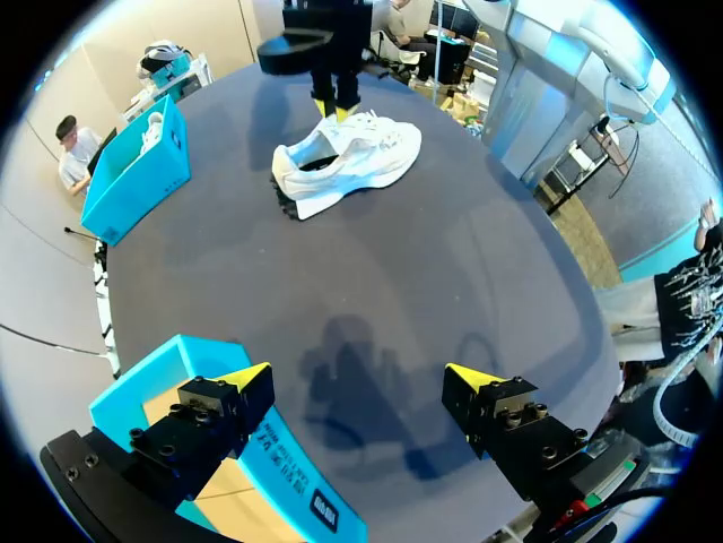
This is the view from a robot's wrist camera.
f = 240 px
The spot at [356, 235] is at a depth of 14.7 in.
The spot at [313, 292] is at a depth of 13.6 in.
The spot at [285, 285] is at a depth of 13.7 in.
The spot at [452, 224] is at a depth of 15.1 in.
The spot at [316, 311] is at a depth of 13.2 in.
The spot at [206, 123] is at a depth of 19.5 in.
